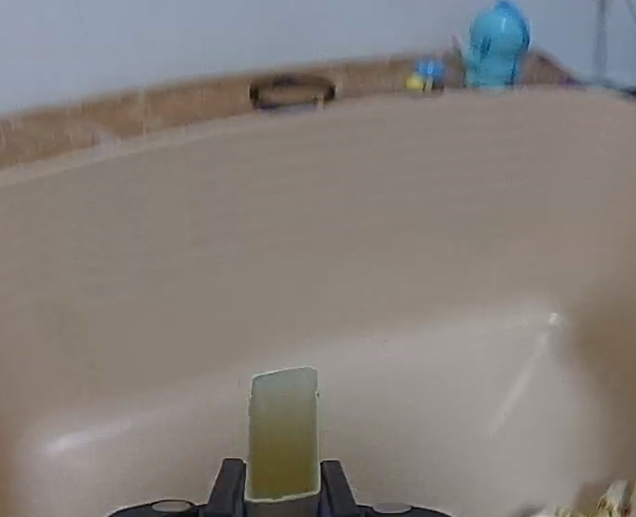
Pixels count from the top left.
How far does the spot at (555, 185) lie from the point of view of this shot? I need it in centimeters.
28.8 cm
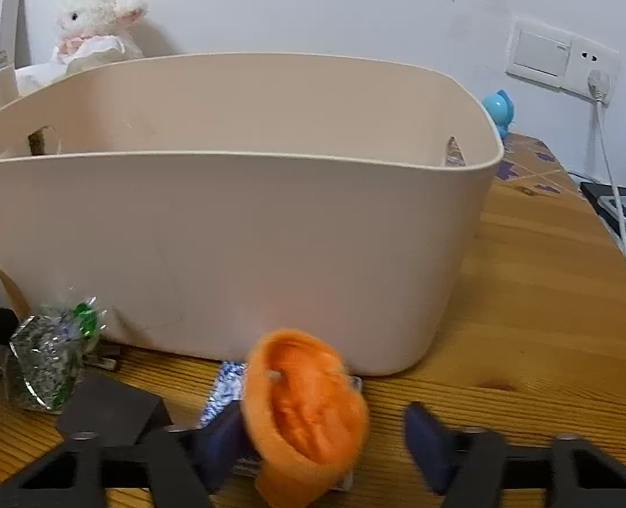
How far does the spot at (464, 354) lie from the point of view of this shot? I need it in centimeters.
22.2 cm
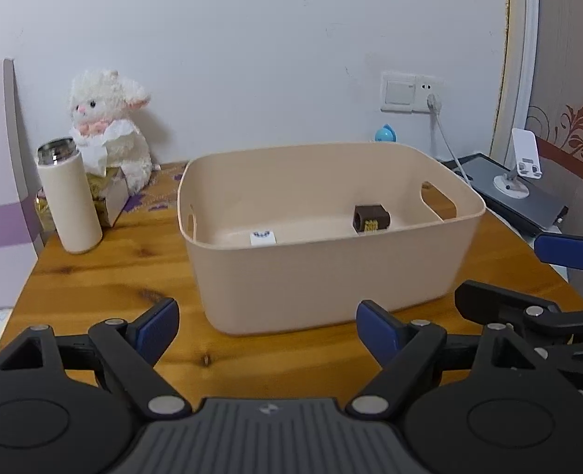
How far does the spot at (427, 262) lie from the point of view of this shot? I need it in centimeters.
30.5 cm
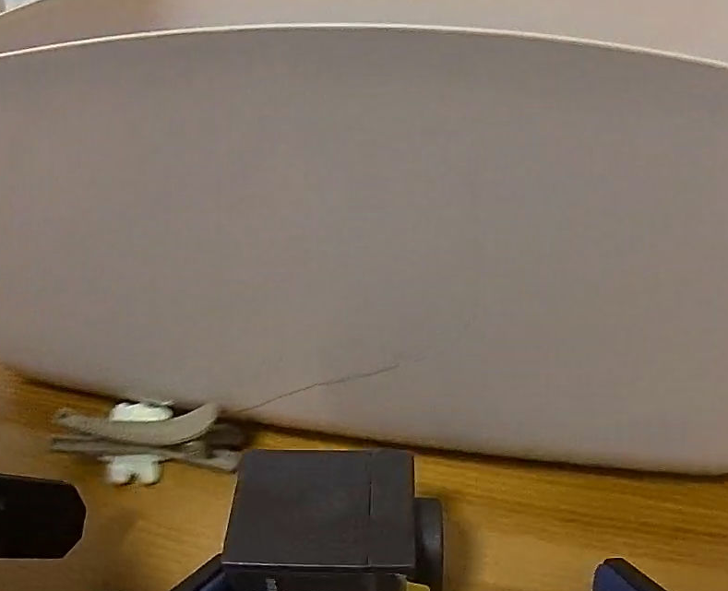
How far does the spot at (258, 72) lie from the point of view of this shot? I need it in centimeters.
12.6 cm
